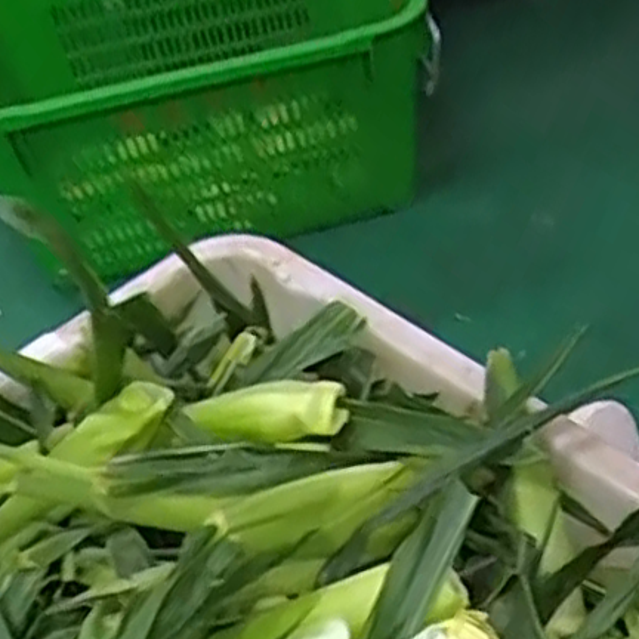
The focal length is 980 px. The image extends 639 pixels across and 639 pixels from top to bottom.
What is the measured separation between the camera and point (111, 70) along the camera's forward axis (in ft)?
5.18

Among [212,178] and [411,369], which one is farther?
[212,178]

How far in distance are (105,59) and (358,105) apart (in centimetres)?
51.0

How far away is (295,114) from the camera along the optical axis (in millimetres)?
1256

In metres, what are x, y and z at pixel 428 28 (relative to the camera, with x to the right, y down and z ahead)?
(0.131, -0.350, 1.176)

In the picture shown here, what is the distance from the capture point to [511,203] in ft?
4.61

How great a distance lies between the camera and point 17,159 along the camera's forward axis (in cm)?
118.6

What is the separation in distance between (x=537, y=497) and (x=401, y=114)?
811mm

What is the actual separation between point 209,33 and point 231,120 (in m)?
0.35

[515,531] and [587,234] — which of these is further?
[587,234]

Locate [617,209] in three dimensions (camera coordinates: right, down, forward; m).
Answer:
(0.397, -0.147, 1.281)

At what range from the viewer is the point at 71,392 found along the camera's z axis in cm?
74.0

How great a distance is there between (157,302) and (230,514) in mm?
256

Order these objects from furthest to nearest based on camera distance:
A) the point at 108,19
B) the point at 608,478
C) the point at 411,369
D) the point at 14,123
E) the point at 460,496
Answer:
the point at 108,19, the point at 14,123, the point at 411,369, the point at 608,478, the point at 460,496

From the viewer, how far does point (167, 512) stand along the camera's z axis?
602mm

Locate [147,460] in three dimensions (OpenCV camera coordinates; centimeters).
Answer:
(-10.5, 8.6, 60.4)

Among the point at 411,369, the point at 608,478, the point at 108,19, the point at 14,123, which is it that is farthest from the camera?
the point at 108,19

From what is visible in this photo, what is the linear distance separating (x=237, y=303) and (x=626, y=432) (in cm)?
43.6

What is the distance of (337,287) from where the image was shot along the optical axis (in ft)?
2.41

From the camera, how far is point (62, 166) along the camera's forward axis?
1.27m

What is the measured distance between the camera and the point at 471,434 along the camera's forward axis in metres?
0.60

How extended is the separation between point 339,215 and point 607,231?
0.38 metres

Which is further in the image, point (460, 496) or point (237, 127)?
point (237, 127)
